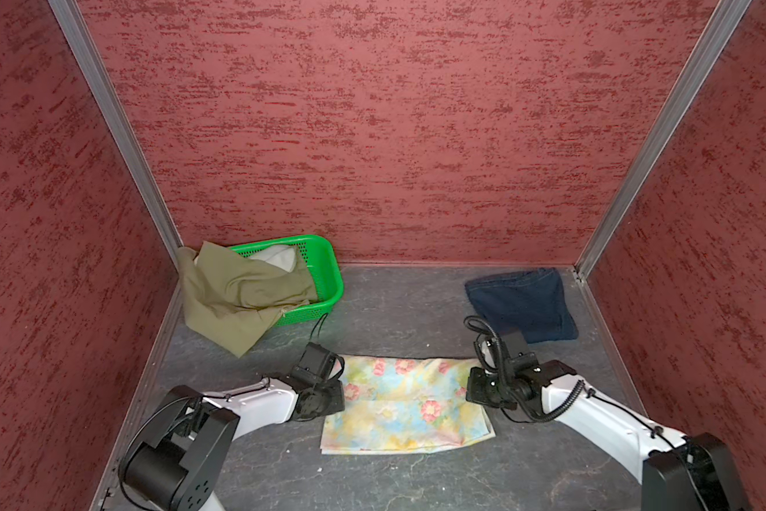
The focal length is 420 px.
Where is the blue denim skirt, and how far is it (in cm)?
(542, 303), 111.0 cm
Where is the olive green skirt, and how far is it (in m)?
(232, 298), 1.141 m
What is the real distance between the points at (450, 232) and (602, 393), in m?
0.693
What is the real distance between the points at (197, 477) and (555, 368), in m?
0.518
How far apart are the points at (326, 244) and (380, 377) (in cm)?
42.4
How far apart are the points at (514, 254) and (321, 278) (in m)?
0.579
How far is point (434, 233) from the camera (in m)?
1.182
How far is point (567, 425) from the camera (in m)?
0.596
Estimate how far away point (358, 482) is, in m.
0.848
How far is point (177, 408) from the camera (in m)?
0.494
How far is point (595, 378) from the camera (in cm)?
101.1
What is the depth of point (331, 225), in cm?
116.2
